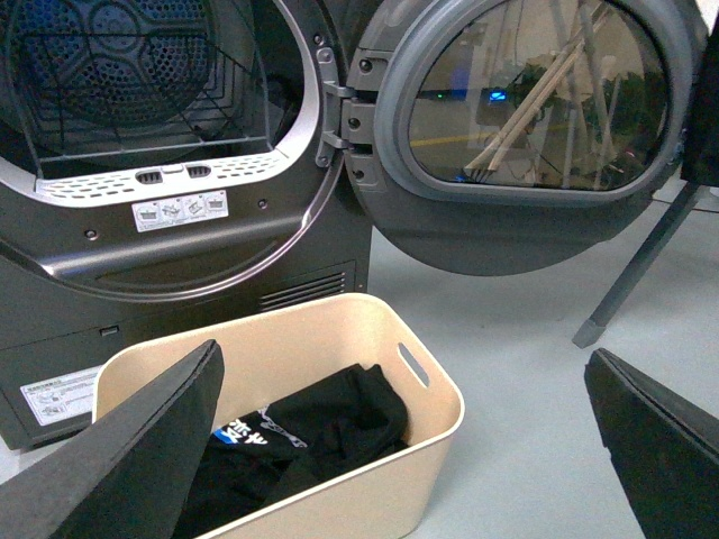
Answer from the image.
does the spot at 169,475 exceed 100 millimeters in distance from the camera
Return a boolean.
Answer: false
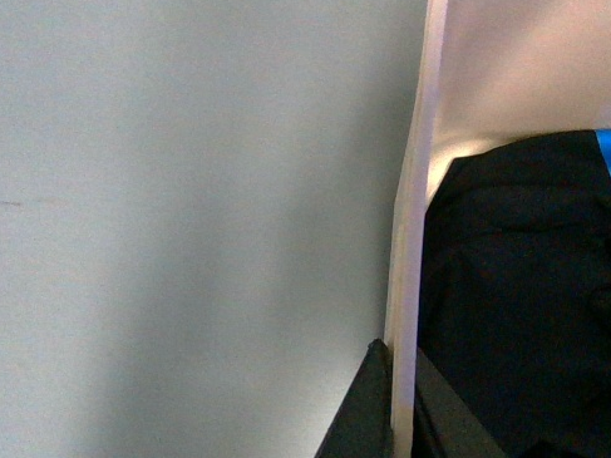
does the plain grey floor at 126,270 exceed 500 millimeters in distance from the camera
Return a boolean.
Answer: false
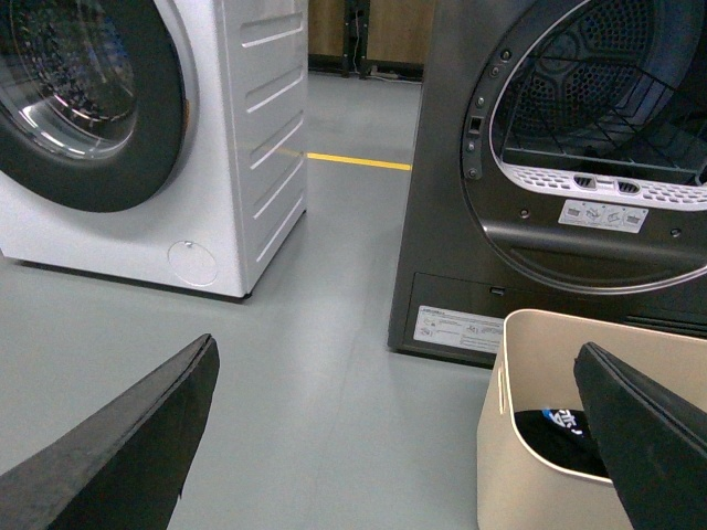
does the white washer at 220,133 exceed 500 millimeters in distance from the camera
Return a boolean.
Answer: true
